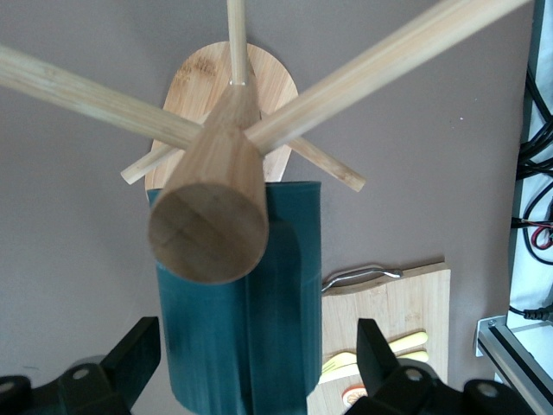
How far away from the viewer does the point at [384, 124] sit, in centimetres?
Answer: 35.3 centimetres.
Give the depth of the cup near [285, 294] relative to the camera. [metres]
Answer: 0.107 metres.
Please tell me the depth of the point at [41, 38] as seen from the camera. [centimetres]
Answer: 29.7 centimetres.
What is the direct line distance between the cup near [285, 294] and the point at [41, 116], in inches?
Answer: 13.6 inches.
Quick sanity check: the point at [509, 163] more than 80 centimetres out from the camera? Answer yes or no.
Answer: No.
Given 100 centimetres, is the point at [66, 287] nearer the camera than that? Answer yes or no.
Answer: Yes.
